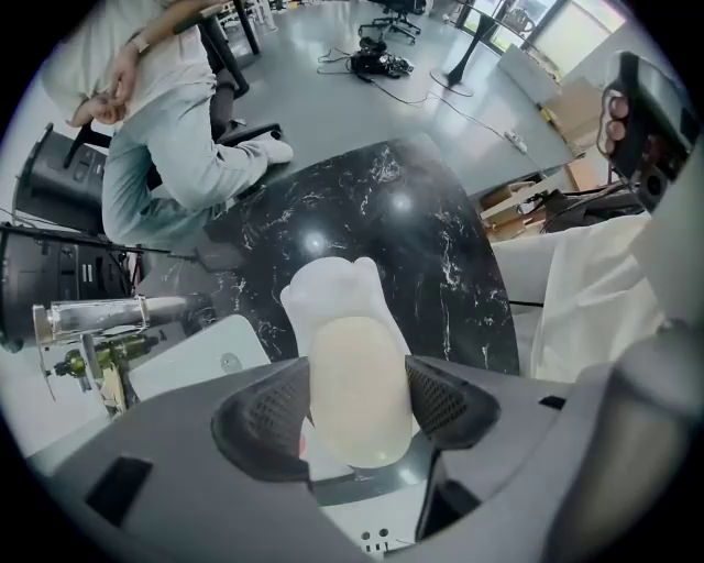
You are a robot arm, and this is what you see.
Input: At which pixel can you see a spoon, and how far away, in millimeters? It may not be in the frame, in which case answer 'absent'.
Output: absent
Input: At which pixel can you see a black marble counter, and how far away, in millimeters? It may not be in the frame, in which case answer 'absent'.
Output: (430, 238), 172 millimetres
